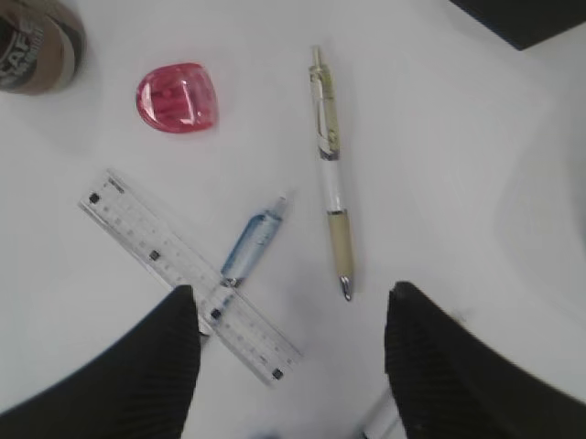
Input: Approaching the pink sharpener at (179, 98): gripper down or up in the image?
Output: up
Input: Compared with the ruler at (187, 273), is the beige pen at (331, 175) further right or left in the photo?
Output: right
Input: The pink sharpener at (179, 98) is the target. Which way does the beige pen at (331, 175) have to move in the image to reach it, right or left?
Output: left
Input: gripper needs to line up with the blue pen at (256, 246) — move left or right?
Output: left
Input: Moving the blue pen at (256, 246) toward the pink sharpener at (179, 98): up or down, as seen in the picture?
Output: up
